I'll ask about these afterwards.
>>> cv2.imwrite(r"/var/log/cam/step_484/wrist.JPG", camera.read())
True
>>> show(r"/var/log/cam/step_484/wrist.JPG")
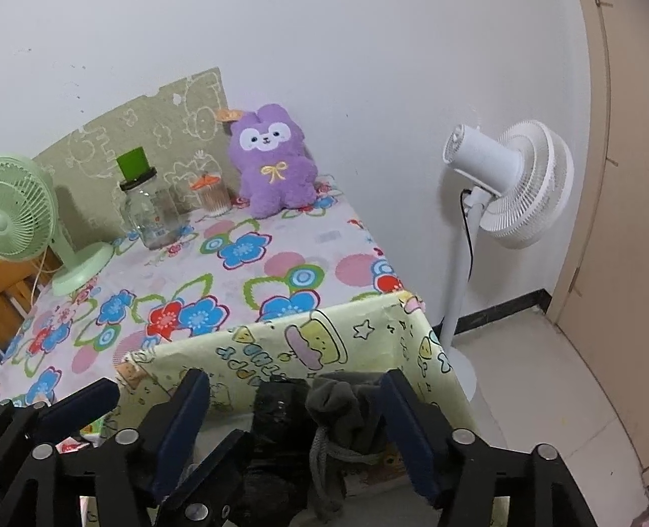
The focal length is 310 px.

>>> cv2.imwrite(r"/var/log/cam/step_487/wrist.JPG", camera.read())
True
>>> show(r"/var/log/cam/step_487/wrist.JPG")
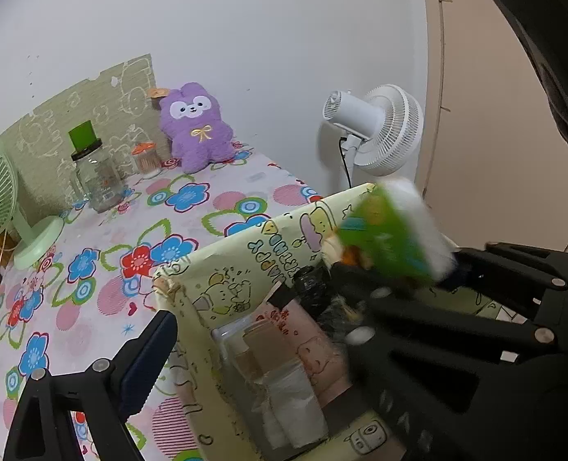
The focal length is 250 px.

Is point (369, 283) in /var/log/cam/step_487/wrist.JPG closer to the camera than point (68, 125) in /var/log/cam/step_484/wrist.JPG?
yes
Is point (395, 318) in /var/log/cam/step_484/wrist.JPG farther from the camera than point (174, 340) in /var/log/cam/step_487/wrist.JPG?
yes
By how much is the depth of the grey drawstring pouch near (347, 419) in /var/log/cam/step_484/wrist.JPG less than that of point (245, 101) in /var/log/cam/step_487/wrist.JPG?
0.466 m
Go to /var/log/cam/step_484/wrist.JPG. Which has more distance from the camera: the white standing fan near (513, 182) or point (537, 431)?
point (537, 431)
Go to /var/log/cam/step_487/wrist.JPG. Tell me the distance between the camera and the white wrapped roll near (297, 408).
around 0.129 m
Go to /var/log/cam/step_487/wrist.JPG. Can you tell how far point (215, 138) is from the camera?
around 0.482 m
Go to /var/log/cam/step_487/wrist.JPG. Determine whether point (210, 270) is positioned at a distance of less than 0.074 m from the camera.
no
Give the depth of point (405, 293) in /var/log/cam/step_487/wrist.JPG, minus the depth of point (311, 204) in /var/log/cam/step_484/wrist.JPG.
-0.443 m
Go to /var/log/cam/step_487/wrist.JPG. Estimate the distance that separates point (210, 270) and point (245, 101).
around 0.577 m
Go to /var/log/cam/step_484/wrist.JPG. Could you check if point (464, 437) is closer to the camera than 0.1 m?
yes
